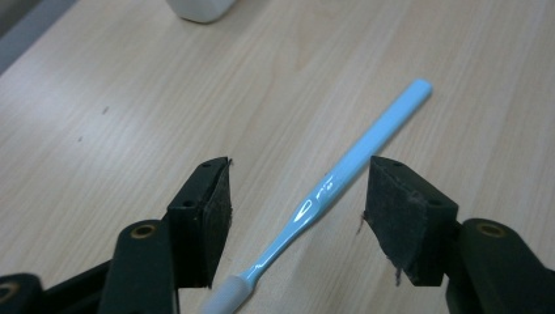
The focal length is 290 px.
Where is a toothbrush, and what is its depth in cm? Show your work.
Position in the image: (229, 296)
Edge pixels: (310, 193), (328, 209)
Size in the image = √((328 − 310)² + (209 − 193)²) = 24 px
True size ≈ 1.3 cm
Distance = focal length × true size / size in the image = 290 × 1.3 / 24 = 15.7 cm
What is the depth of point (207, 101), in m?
0.226
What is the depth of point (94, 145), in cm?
23.8
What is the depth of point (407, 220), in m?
0.077
